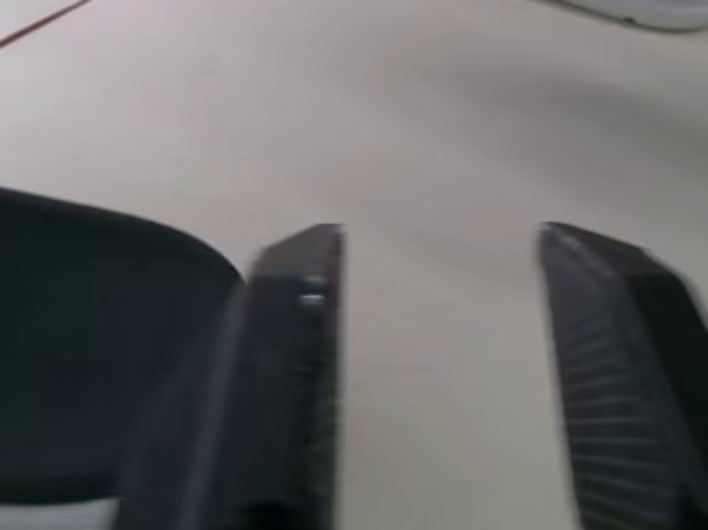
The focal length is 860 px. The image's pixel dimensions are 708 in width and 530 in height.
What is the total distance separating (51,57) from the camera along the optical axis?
0.283 m

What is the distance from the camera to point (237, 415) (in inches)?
2.50

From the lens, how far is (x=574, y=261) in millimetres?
87

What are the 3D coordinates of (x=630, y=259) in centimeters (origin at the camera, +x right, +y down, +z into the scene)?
(2.7, -0.1, 8.3)

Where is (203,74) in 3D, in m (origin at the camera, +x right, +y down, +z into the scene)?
(-0.051, -0.065, 0.287)

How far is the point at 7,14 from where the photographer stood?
298 mm

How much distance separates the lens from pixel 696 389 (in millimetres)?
67

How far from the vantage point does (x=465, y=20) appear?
33.1cm

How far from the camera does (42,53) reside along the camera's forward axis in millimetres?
285

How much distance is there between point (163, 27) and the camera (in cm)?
30.4

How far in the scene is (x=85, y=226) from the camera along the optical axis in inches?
7.65

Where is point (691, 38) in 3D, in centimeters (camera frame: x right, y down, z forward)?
(14.1, -9.5, 34.7)
